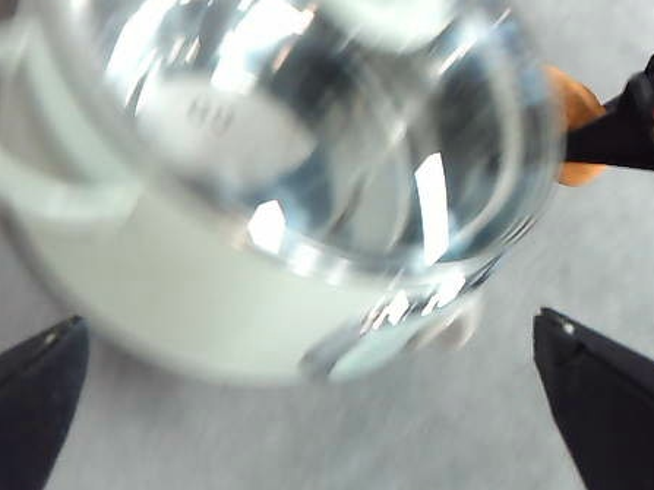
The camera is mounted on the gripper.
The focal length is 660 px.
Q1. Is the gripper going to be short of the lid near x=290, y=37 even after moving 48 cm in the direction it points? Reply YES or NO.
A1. NO

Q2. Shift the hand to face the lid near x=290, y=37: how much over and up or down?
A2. Left: 1.3 cm, up: 2.5 cm

